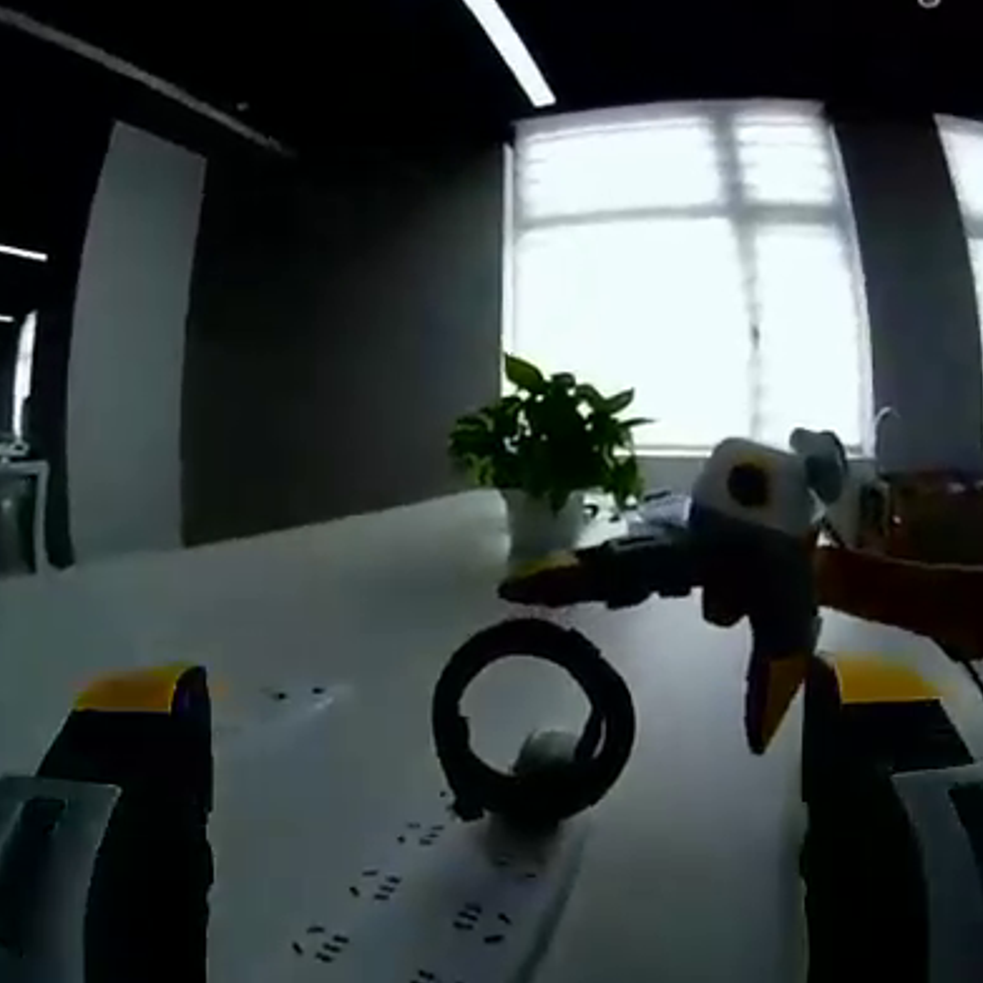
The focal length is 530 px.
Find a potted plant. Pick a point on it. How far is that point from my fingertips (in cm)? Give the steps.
Where the fingertips would meet: at (483, 631), depth ~ 12.4 cm
Potted plant: at (551, 443), depth ~ 91.9 cm
Ahead = object depth - fingertip depth = 91.9 - 12.4 = 79.5 cm
Right of the fingertips ~ 10.2 cm
Down from the fingertips ~ -2.0 cm
Straight-line distance = sqrt(ahead**2 + right**2 + down**2) = sqrt(79.5**2 + 10.2**2 + (-2.0)**2) = 80.2 cm
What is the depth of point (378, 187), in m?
2.643
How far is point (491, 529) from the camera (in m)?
1.228
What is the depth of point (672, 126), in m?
2.259
